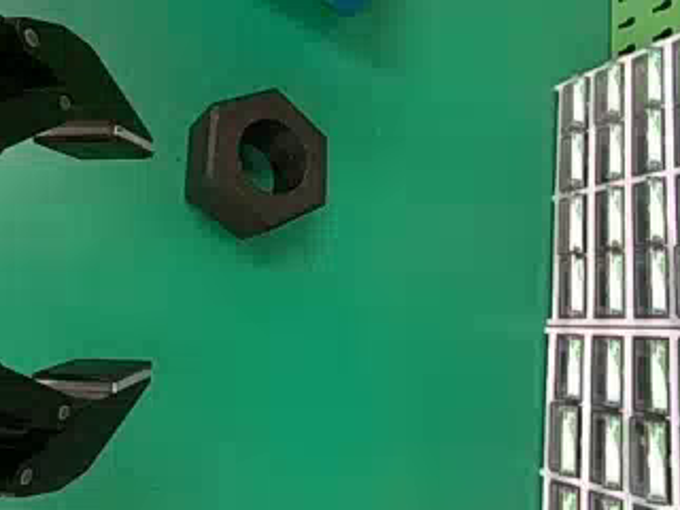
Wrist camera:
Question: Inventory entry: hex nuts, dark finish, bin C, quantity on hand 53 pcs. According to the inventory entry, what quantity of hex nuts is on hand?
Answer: 53 pcs

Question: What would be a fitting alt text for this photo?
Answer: A black two-jaw gripper opens toward a dark hexagonal nut on a green surface, with a pale gridded rack at the right.

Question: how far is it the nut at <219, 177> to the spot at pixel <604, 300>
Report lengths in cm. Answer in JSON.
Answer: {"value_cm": 44.2}

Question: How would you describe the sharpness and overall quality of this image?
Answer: The image is somewhat soft and blocky, with visible compression, but the main shapes are still clear.

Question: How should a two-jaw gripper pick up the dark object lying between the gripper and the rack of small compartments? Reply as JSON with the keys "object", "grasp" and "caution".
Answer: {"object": "dark hexagonal nut", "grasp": "close the jaws on two opposite flat sides", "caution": "centre the jaws on it before closing so it does not twist or slip"}

